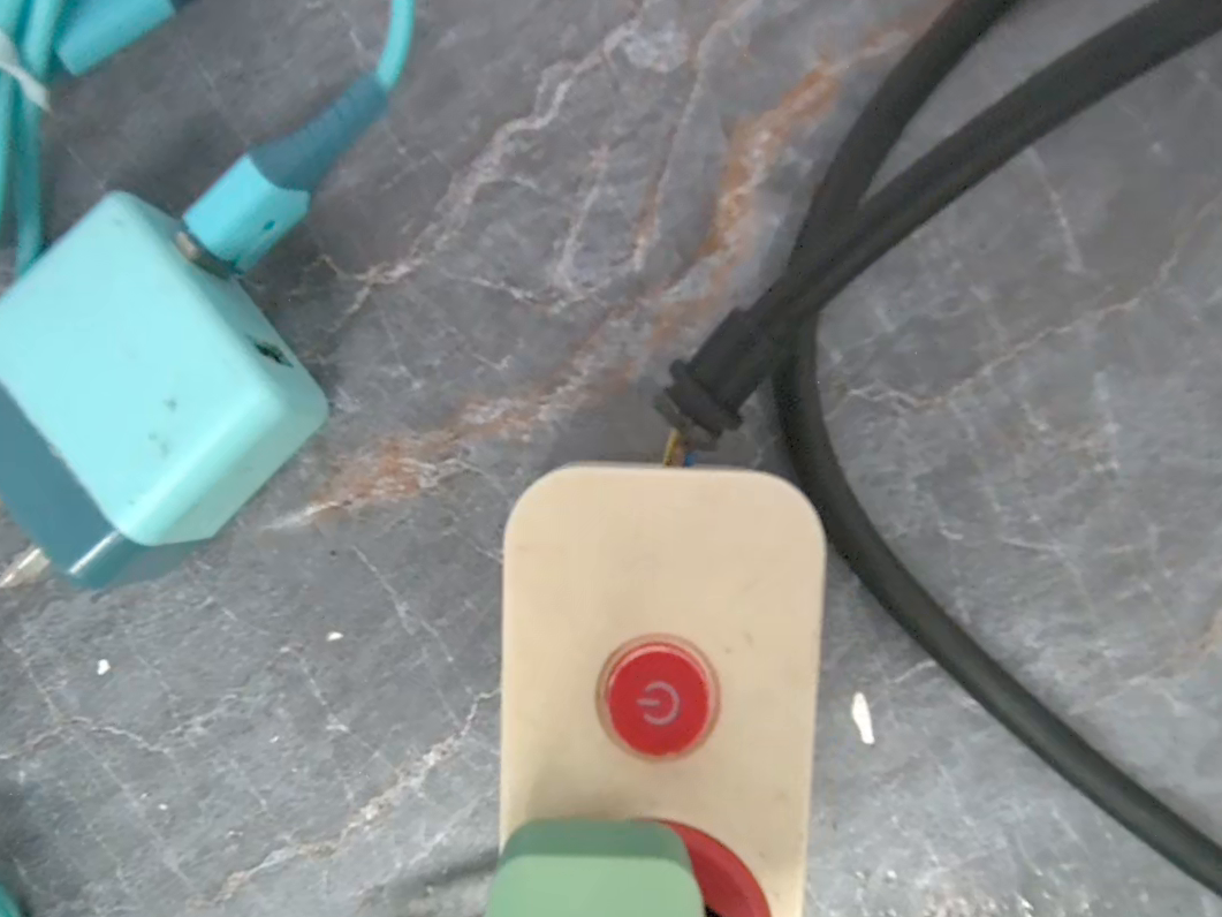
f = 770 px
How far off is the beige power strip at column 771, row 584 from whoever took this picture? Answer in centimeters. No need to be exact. 11
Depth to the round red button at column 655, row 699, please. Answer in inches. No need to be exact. 4
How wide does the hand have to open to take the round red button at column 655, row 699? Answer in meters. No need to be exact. 0.02
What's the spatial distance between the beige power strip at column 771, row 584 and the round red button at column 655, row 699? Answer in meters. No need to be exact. 0.02
